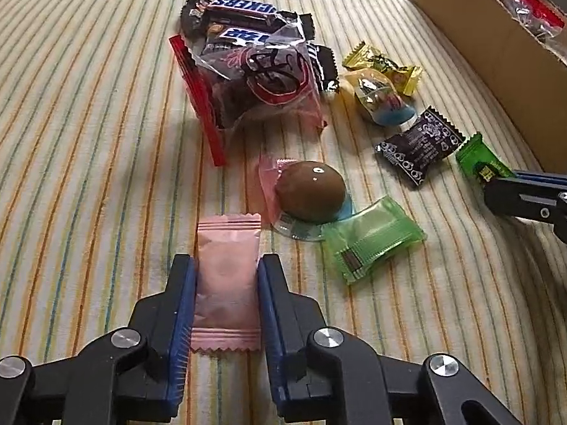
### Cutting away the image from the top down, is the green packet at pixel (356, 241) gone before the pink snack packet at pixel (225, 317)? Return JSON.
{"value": "yes"}

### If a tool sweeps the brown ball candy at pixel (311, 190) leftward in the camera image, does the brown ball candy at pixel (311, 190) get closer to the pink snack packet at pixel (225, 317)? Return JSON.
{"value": "yes"}

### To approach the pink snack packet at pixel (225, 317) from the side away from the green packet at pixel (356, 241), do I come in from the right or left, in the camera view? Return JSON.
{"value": "left"}

